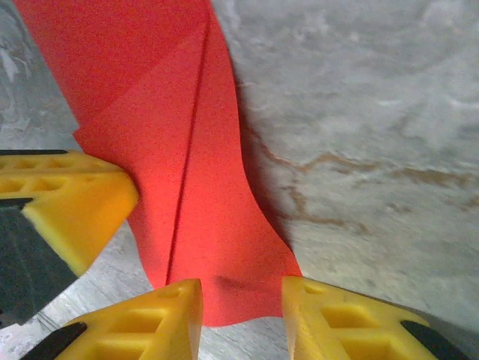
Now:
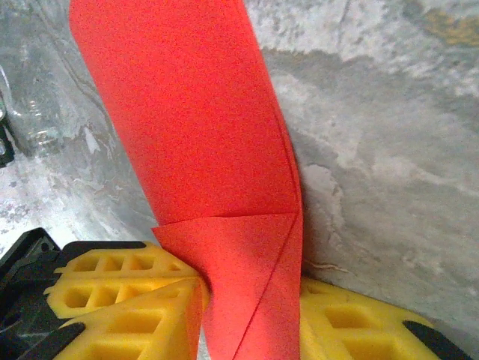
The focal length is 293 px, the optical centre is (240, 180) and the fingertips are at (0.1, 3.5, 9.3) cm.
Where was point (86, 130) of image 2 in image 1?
[2, 52]
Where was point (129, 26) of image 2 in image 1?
out of view
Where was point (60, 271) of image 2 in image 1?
out of view
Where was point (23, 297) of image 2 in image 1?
out of view
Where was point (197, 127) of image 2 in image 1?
out of view
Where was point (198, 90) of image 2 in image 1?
out of view
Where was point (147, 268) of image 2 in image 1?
[64, 167]
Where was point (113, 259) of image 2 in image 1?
[27, 163]
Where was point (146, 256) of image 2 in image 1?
[65, 158]
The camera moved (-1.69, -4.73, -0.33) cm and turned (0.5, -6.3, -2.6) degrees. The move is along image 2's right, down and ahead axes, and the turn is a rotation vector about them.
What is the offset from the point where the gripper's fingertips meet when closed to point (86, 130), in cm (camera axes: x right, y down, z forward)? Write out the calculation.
Match in image 1: (2, 52)
Lens distortion: small
Corrected for the turn = (2, 52) rotated by (-0.5, 6.3, 2.6) degrees = (57, 55)
Shift in y = 55 − 130 = -75 px
Pixels from centre = 55 − 180 = -125 px
Depth = (focal length × move down − pixels from centre × move ahead) / shift = (293 × (-4.73) − (-125) × (-0.33)) / (-75) = (-1385.89 − 41.25) / (-75) = -1427.14 / (-75) = 19.0 cm
Right of the camera = (x − centre x) × depth / focal length = (86 − 240) × 19.0 / 293 = -10.0 cm
Down from the camera = (y − centre y) × depth / focal length = (130 − 180) × 19.0 / 293 = -3.2 cm
Offset = (right, down, depth) − fingertips = (-10.0, -3.2, 19.0) − (0.1, 3.5, 9.3) = (-10.1, -6.7, 9.7) cm
Would closing now pinch that exact spot? no
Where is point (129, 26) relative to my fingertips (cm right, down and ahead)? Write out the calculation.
Match in image 1: out of view, so can't triangulate
Depth by eye ≈ 10.6 cm
Right of the camera = (x − centre x) × depth / focal length = (129 − 240) × 10.6 / 293 = -4.0 cm
Down from the camera = (y − centre y) × depth / focal length = (26 − 180) × 10.6 / 293 = -5.6 cm
Offset = (right, down, depth) − fingertips = (-4.0, -5.6, 10.6) − (0.1, 3.5, 9.3) = (-4.1, -9.1, 1.3) cm
Would closing now pinch that exact spot? no
